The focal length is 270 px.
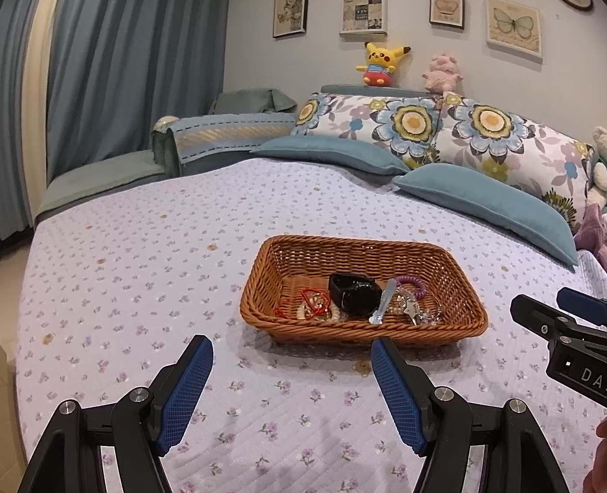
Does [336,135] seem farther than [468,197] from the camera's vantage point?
Yes

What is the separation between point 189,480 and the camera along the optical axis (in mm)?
141

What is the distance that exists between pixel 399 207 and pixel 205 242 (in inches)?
20.33

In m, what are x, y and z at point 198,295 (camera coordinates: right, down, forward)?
(-0.150, 0.069, 0.363)

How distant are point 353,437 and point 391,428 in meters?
0.039

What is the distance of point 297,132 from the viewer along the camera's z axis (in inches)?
49.79

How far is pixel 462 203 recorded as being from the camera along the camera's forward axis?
0.689 metres

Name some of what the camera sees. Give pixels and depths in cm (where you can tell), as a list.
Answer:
- red string bracelet (313, 301)
- brown woven basket (454, 269): 34.8 cm
- purple coil band (410, 279)
- bed (123, 274): 38.3 cm
- light blue clip (381, 305): 32.8 cm
- black watch (355, 294): 31.3 cm

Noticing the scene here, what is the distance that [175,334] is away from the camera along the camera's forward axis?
0.290 m

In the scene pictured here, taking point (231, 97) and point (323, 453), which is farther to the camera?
point (231, 97)

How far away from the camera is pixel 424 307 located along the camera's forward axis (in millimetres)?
350

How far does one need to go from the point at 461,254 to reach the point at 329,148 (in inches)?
23.36

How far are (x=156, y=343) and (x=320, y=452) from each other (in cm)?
21.8

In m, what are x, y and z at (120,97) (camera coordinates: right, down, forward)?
(-1.394, -1.198, 1.523)

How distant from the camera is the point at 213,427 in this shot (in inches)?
7.59

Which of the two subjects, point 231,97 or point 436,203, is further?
point 231,97

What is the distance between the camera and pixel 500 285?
1.463ft

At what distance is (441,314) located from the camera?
1.096 feet
